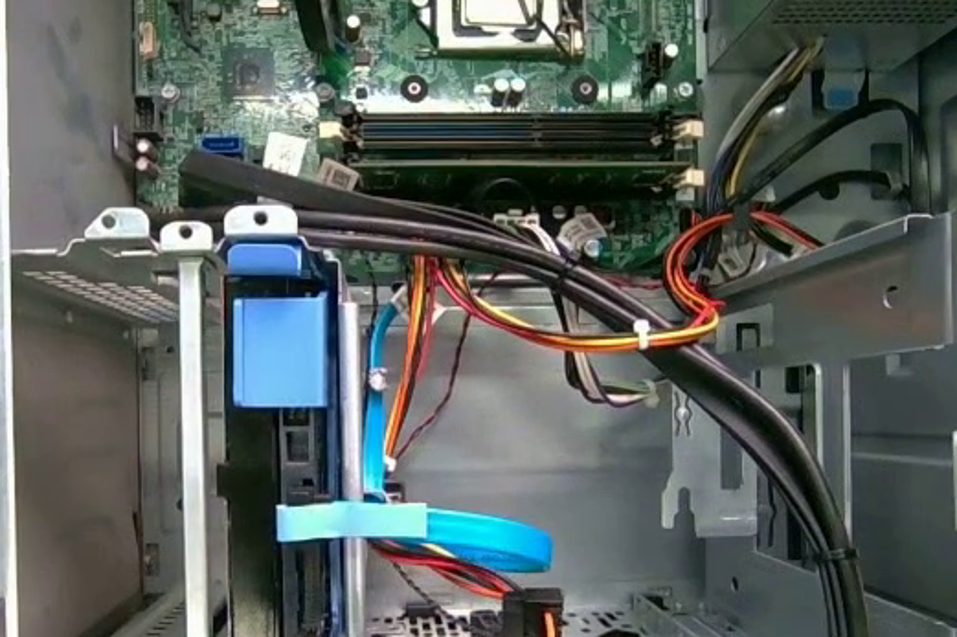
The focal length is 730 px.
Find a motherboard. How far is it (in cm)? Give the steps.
Location: (484, 90)
Edge pixels: (136, 121), (698, 121)
Size in pixels = 698 - 136 = 562 px
Physical size ~ 23.8 cm
Distance from the camera = focal length * physical size / size in pixels = 730 * 23.8 / 562 = 30.9 cm
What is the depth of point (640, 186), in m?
0.31
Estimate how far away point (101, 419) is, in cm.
28.2
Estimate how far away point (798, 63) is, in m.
0.31
